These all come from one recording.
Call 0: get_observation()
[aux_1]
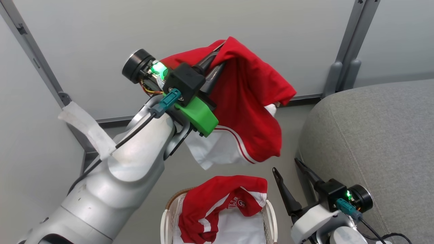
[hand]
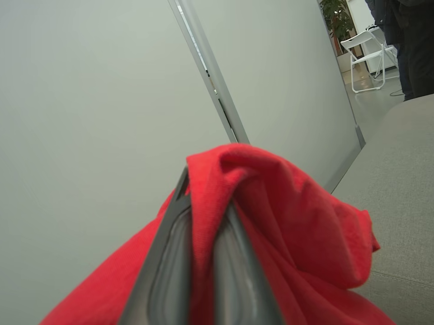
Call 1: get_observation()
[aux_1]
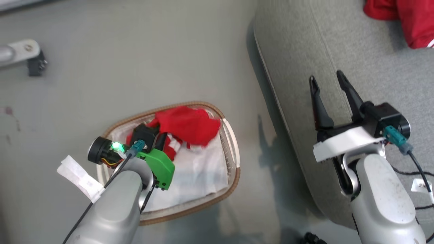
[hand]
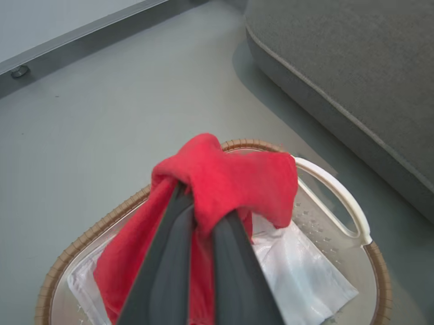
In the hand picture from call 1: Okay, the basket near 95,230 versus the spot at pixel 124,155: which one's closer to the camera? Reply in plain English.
Comparing the basket near 95,230 with the spot at pixel 124,155, the nearer to the camera is the basket near 95,230.
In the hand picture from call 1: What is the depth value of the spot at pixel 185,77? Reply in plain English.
The camera depth at the spot at pixel 185,77 is 0.477 m.
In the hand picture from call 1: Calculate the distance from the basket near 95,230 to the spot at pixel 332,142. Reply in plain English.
Measured in 3D, the distance from the basket near 95,230 to the spot at pixel 332,142 is 0.443 m.
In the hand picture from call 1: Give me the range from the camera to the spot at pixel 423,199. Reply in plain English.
The camera depth at the spot at pixel 423,199 is 0.333 m.
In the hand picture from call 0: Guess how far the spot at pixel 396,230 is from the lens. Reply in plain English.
The distance from the camera to the spot at pixel 396,230 comes out to 0.462 m.
